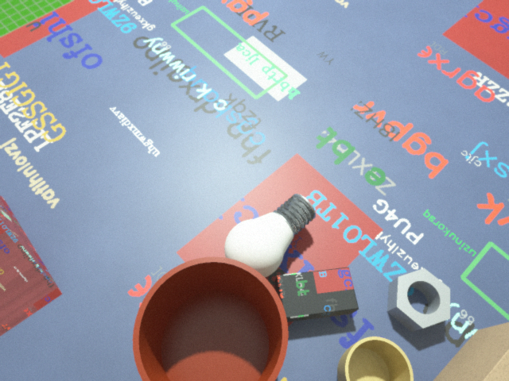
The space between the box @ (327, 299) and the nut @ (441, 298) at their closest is 28 millimeters.
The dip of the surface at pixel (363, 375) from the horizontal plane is 0°.
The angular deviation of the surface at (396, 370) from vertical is 5°.
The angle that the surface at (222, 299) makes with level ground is 0°.
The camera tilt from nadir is 27°.
